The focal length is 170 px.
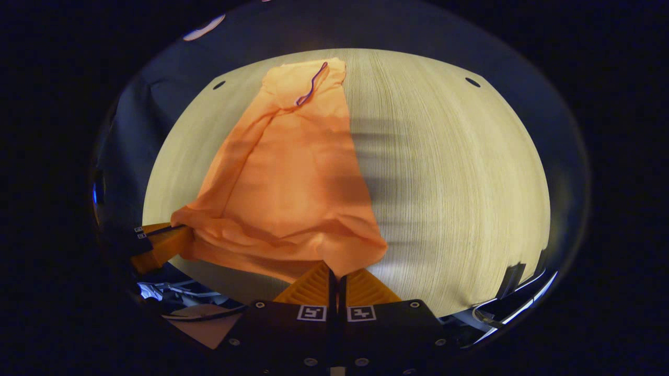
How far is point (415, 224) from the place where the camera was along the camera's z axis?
0.601 feet

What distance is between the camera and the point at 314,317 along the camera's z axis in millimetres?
59

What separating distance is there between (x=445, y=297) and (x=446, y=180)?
7.36 inches

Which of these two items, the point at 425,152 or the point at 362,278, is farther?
the point at 425,152

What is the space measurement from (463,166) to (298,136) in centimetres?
25.3

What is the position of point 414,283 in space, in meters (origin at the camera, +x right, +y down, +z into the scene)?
(0.096, 0.127, 0.160)

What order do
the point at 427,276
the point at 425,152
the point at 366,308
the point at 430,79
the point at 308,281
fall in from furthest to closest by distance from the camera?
the point at 430,79, the point at 425,152, the point at 427,276, the point at 308,281, the point at 366,308

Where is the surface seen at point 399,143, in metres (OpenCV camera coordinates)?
(0.091, -0.079, 0.218)

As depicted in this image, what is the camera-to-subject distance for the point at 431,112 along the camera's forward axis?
233 mm

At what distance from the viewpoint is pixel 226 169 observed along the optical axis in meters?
0.20

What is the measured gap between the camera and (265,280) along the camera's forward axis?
17.8cm

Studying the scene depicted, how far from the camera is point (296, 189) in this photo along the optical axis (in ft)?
0.65

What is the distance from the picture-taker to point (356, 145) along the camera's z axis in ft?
0.74

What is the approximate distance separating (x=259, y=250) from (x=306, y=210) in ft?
0.26

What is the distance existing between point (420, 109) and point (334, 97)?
0.16 m

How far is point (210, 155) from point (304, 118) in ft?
0.65

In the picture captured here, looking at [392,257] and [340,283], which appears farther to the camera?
[392,257]

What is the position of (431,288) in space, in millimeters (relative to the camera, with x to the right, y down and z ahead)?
(123, 138, 154)

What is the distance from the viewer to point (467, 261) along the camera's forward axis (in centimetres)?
15.6

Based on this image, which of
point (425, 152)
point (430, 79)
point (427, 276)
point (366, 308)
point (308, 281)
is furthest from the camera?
point (430, 79)

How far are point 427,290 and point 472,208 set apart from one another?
14.1 centimetres

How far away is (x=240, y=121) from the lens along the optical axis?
24.0 centimetres

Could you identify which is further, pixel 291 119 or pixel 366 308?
pixel 291 119
